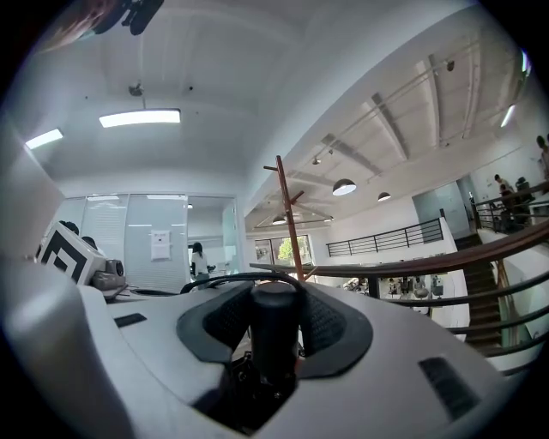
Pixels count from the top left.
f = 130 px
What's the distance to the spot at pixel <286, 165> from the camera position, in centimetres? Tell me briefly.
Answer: Measured from the camera, the spot at pixel <286, 165> is 151.0 centimetres away.
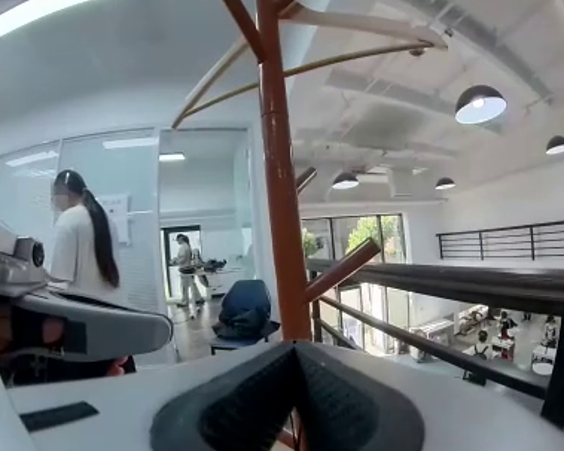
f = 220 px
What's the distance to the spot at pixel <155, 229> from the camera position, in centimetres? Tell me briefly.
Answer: Measured from the camera, the spot at pixel <155, 229> is 200.1 centimetres away.
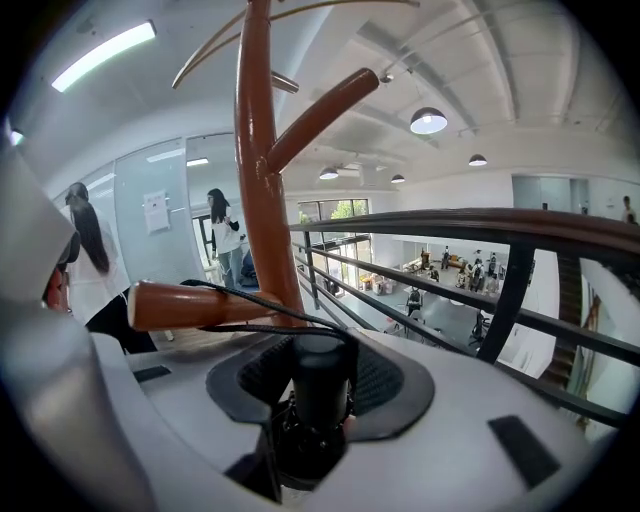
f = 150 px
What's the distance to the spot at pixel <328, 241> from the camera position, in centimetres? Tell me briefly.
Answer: Measured from the camera, the spot at pixel <328, 241> is 617.7 centimetres away.
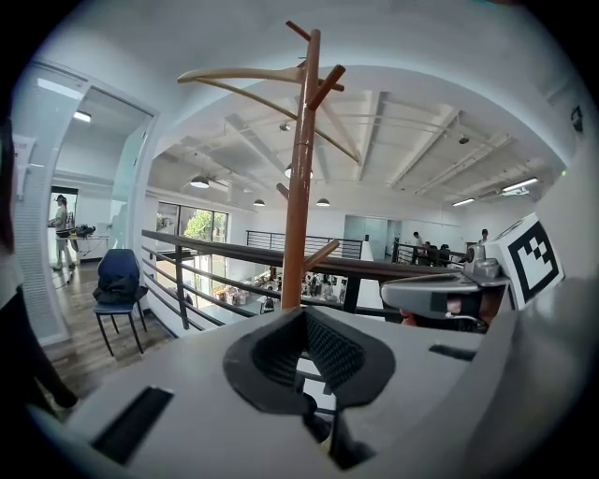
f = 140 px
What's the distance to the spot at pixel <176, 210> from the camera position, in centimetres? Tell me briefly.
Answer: Measured from the camera, the spot at pixel <176, 210> is 406.6 centimetres away.
